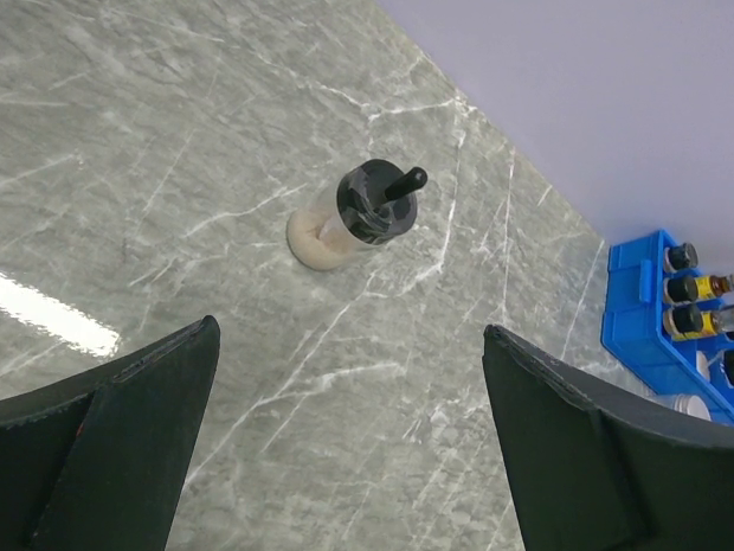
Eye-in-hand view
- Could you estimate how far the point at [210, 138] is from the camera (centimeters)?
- Approx. 39.9 centimeters
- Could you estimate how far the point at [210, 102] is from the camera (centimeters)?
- Approx. 40.7 centimeters
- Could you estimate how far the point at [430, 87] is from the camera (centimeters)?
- Approx. 59.3 centimeters
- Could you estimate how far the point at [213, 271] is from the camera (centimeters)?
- Approx. 37.4 centimeters
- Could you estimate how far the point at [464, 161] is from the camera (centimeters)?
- Approx. 59.8 centimeters
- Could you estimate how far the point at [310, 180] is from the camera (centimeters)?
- Approx. 45.0 centimeters
